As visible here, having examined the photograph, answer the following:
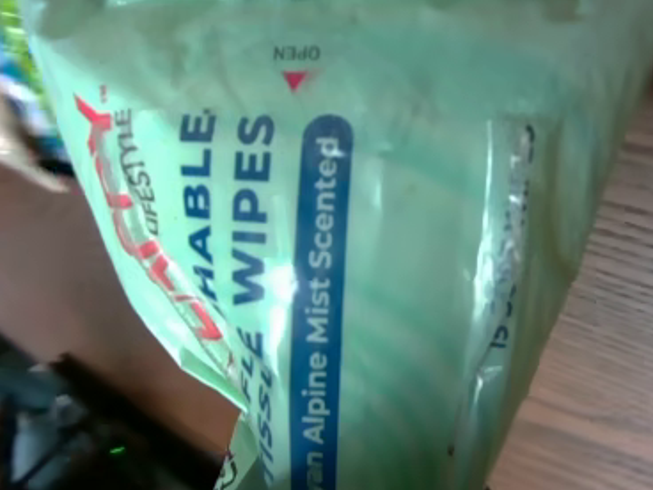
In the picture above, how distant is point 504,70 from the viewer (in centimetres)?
5.9

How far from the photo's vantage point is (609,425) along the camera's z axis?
179 mm

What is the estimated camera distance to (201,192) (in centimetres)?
6.2

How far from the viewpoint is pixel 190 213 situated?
0.06 meters

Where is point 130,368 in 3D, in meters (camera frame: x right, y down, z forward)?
(-0.154, 0.098, 0.464)

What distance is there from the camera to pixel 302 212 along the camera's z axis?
57 millimetres

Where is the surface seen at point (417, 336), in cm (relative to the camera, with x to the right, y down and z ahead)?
(0.9, 0.9, 5.8)

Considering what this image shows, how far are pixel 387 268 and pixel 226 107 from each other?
0.02 m

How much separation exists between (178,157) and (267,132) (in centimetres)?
1.1

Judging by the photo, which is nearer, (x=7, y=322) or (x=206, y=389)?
(x=206, y=389)

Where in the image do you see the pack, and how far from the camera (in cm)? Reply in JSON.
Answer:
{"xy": [332, 244], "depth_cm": 5.7}

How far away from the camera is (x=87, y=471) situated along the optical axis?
434 mm

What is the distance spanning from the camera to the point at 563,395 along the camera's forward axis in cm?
18.6

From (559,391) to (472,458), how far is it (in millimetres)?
142

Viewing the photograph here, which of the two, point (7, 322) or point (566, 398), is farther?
point (7, 322)

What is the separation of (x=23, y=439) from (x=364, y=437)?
1.547ft

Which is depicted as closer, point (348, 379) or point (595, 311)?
point (348, 379)

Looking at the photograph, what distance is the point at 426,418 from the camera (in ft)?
0.20
